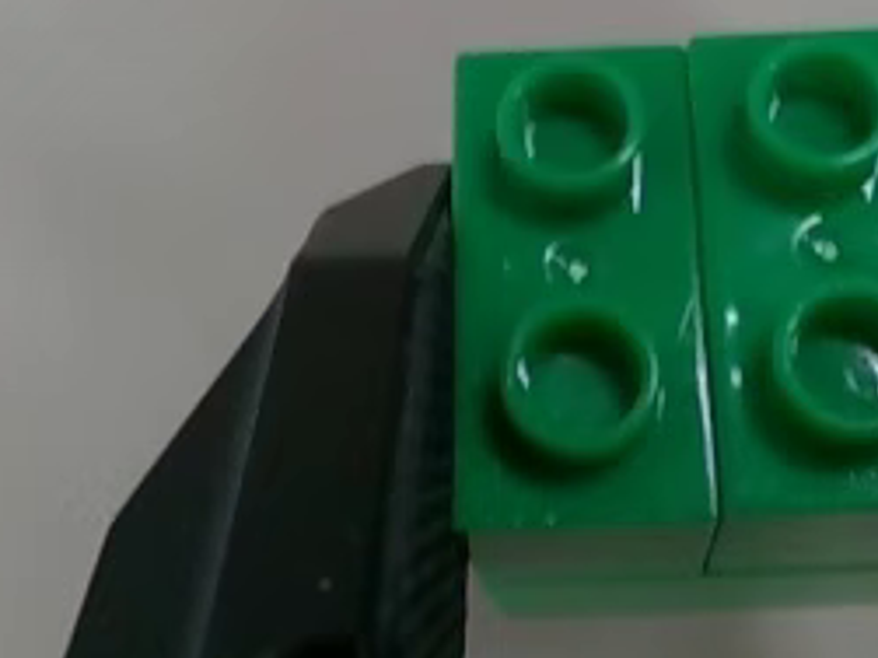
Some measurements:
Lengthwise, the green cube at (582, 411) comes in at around 1.3 inches.
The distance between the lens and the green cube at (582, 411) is 3.2 inches.
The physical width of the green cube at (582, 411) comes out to 0.6 inches.
